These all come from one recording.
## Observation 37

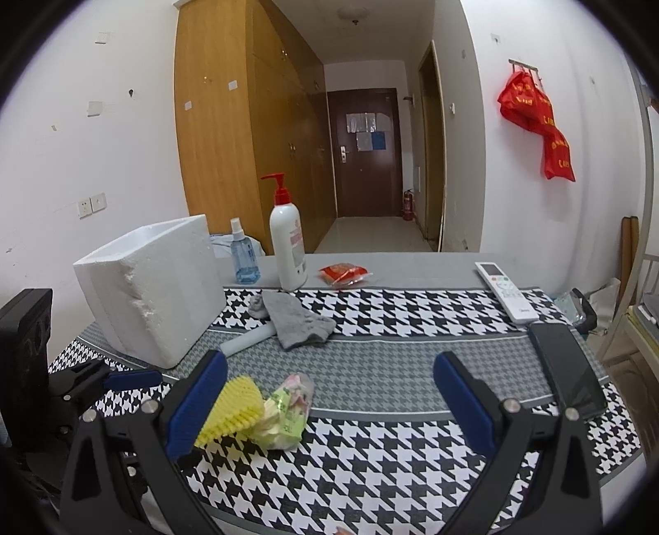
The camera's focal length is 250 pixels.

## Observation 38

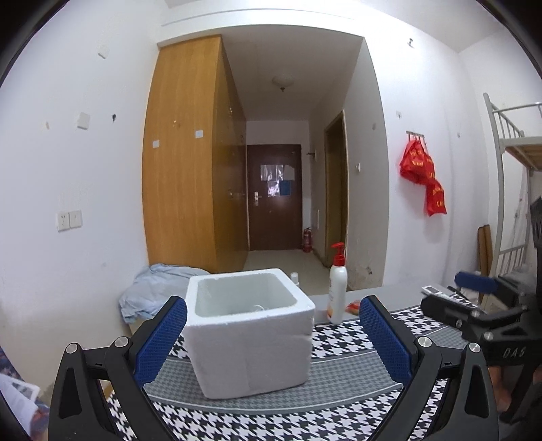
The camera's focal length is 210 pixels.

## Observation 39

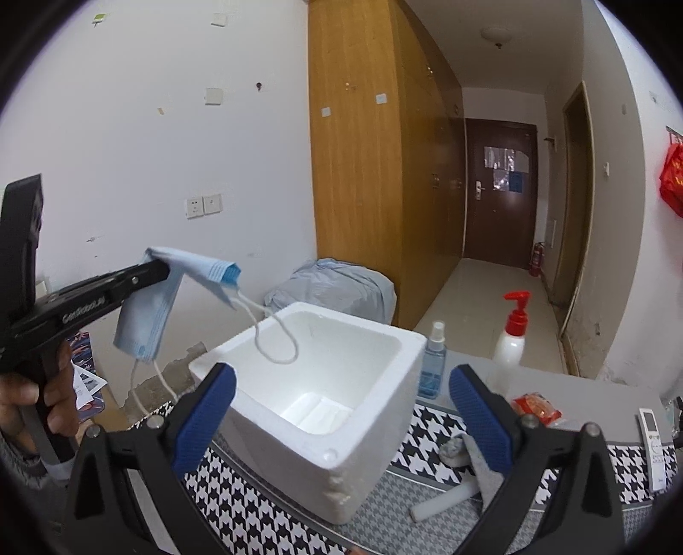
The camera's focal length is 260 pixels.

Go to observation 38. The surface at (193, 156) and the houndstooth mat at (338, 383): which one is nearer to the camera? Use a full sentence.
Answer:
Of the houndstooth mat at (338, 383) and the surface at (193, 156), the one nearer the lens is the houndstooth mat at (338, 383).
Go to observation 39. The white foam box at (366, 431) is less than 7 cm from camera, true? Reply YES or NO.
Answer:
NO.
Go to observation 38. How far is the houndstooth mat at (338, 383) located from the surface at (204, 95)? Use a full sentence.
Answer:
The estimated distance from the surface at (204, 95) to the houndstooth mat at (338, 383) is 175.9 cm.
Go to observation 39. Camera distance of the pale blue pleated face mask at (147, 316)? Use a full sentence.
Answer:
The pale blue pleated face mask at (147, 316) has a depth from the camera of 16.9 cm.
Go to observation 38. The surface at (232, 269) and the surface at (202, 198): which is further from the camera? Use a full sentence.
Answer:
Out of the surface at (232, 269) and the surface at (202, 198), the one further from the camera is the surface at (232, 269).
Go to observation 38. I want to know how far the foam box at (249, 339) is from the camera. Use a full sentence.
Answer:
The foam box at (249, 339) appears at a camera distance of 24.3 cm.
